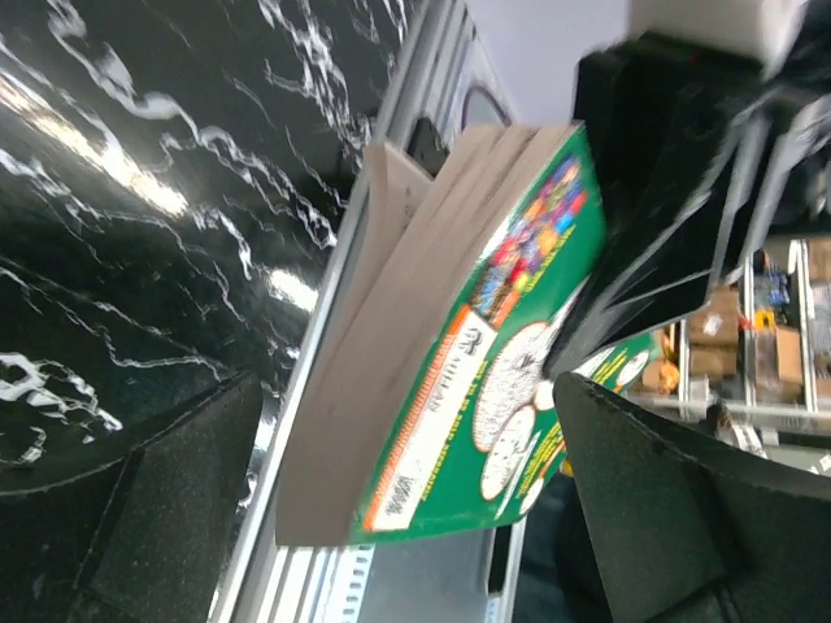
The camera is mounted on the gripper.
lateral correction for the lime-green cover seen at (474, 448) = Right: 2.2 cm
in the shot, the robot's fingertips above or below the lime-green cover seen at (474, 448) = Above
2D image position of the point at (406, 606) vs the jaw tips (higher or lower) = Lower
